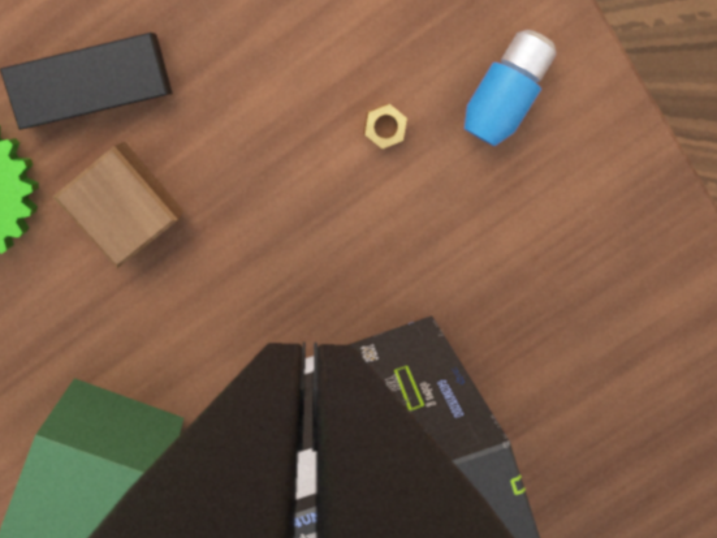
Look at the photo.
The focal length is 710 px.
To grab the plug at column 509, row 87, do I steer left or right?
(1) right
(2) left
1
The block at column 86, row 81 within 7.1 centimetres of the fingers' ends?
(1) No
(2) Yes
1
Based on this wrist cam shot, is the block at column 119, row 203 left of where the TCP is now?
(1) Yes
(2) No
1
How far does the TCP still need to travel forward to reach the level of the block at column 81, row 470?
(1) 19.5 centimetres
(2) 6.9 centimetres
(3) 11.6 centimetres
2
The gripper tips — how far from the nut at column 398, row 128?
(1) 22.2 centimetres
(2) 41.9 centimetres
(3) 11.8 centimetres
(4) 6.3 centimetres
3
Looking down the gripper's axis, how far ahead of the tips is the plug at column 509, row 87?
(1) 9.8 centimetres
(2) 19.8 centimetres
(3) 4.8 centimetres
1
